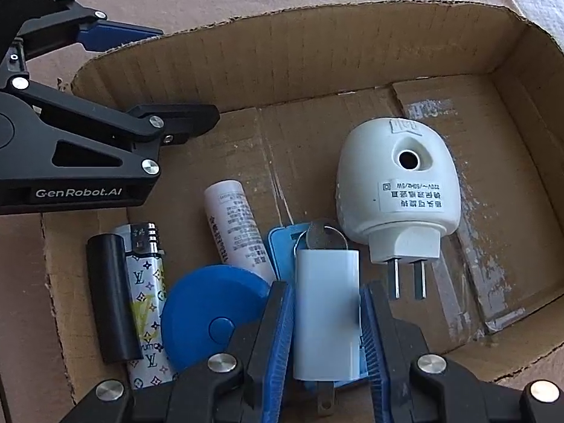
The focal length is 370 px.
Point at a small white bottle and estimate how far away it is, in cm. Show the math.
Location: (232, 222)
Endpoints: (215, 243), (257, 228)
Apparent size = √((257 − 215)² + (243 − 228)²) = 45 px
Real size ≈ 2.0 cm
Distance from the camera = focal length × real size ÷ apparent size = 370 × 2.0 ÷ 45 = 16.4 cm
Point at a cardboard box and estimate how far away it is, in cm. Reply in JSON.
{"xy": [551, 244], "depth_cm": 19.5}
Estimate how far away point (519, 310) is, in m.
0.179
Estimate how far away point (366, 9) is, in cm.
16.5
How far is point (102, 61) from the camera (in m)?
0.138
